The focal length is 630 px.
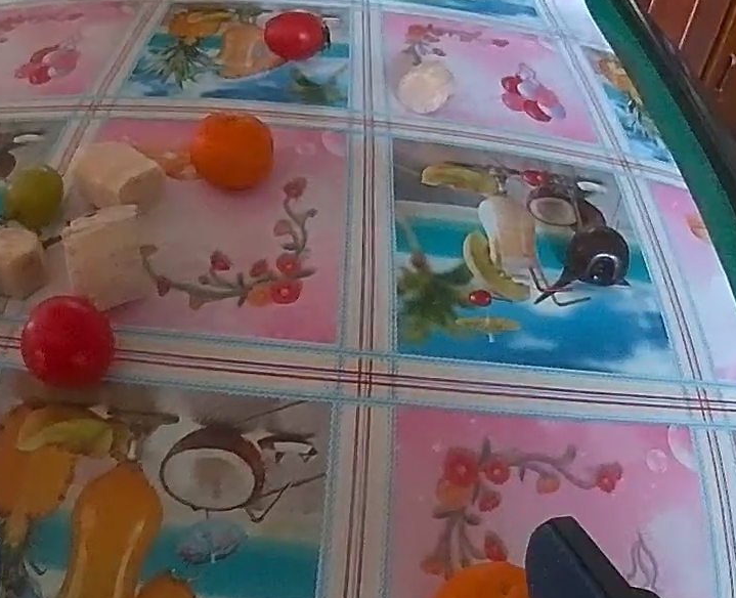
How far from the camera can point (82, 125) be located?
11.27 inches

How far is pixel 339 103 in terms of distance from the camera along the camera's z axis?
0.318 metres

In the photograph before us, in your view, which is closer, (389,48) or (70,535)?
(70,535)

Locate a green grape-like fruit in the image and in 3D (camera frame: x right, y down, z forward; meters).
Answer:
[34, 195], at (-0.135, -0.045, 0.230)

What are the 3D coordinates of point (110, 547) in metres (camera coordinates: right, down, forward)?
(-0.076, 0.075, 0.167)

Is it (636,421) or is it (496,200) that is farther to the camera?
(496,200)

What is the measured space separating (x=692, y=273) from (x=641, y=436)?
0.102 m

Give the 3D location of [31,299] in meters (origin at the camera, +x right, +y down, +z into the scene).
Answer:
(-0.129, -0.001, 0.219)

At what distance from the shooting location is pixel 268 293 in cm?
23.5

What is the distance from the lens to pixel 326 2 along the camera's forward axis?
39.6 centimetres

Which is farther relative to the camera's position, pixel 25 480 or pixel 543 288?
pixel 543 288

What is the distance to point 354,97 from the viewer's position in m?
0.324

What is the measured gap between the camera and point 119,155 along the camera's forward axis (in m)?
0.238

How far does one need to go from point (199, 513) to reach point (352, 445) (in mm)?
54

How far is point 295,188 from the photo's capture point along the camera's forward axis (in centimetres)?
27.2

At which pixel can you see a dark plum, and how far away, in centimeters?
[599, 258], 24.8 centimeters

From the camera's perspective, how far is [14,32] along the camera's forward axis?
348mm

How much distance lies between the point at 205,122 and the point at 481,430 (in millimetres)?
167

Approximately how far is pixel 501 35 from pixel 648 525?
324 mm
